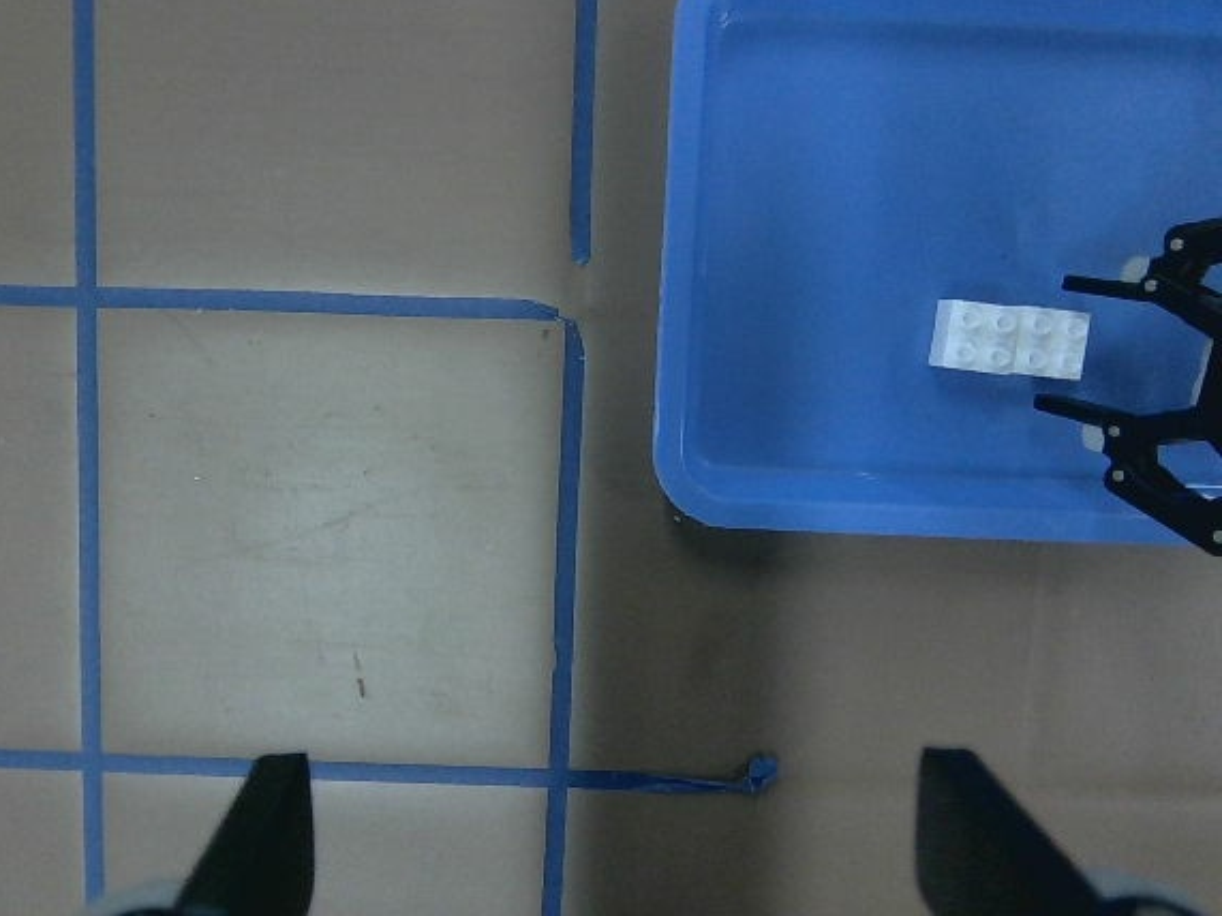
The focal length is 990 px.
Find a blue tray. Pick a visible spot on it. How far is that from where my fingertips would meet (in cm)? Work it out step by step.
Where the fingertips would meet: at (619, 761), depth ~ 16.0 cm
Blue tray: at (914, 125), depth ~ 47.4 cm
Forward = object depth - fingertip depth = 47.4 - 16.0 = 31.4 cm
Right of the fingertips ~ 16.4 cm
Down from the fingertips ~ -19.0 cm
Distance = sqrt(forward**2 + right**2 + down**2) = sqrt(31.4**2 + 16.4**2 + (-19.0)**2) = 40.2 cm
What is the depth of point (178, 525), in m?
0.498
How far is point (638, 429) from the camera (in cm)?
49.1
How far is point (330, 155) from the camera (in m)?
0.478
